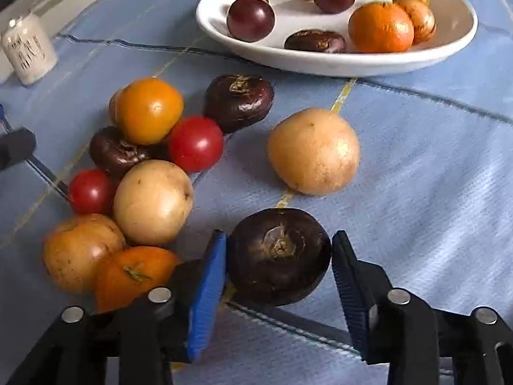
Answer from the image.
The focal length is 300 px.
Which side of the frame should the arm head for if it wants to avoid the white plate @ <462, 36>: left or right?
Answer: Left
Is less or more of the white plate @ <462, 36> found on the photo's left half than on its right half?
Answer: Less
